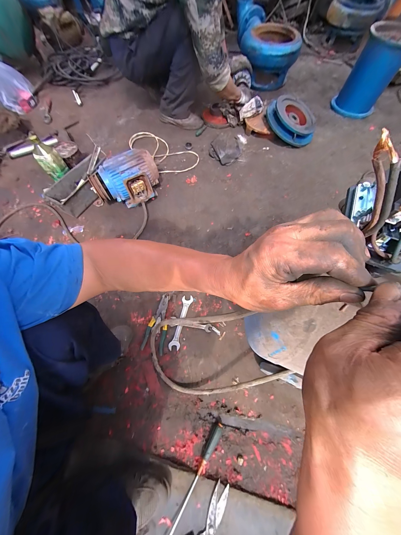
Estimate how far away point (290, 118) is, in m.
1.001
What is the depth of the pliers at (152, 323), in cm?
65.7
